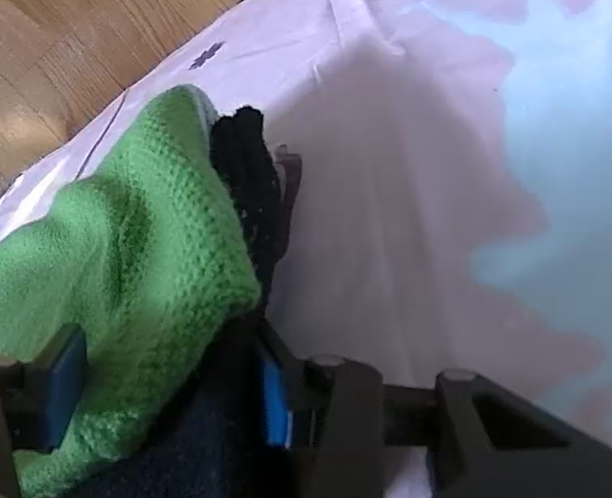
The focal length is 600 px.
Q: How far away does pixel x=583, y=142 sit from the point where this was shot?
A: Approx. 14.3 cm
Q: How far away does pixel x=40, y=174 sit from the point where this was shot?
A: Approx. 52.1 cm
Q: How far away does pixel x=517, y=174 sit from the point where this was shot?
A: Approx. 15.1 cm
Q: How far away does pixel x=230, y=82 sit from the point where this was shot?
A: Approx. 35.0 cm
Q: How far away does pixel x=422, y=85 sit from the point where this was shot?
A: Approx. 20.4 cm
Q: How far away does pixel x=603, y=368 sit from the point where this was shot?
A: Approx. 10.6 cm
